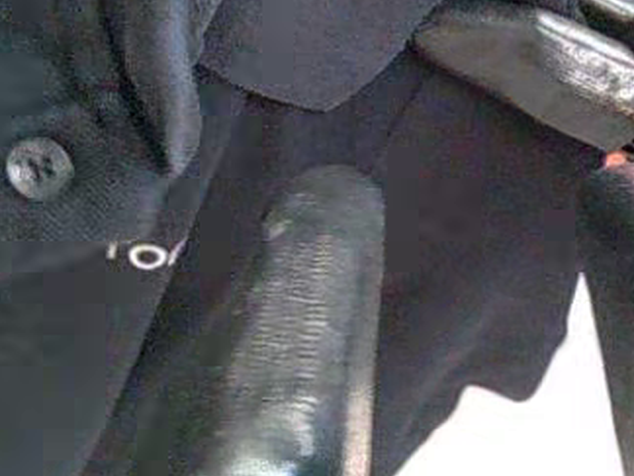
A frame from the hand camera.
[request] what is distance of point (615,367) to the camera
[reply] 80 mm
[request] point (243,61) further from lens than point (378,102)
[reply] No
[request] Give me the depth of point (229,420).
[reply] 60 mm
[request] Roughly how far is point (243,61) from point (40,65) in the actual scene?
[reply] 38 mm
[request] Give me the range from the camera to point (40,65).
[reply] 125 mm
